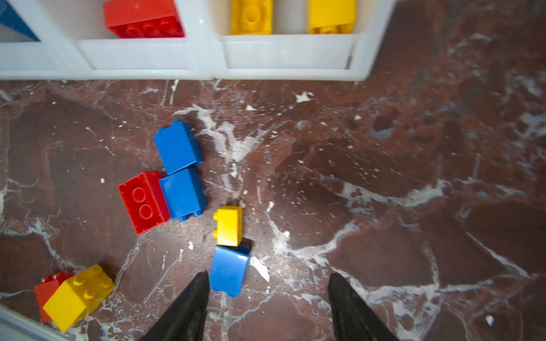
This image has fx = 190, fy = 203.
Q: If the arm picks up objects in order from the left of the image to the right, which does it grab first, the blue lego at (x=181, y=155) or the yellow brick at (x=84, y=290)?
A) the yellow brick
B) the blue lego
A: A
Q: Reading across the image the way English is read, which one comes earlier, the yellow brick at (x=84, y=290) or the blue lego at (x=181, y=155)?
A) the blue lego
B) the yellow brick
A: B
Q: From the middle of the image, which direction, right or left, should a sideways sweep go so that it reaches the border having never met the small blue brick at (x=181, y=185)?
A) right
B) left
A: A
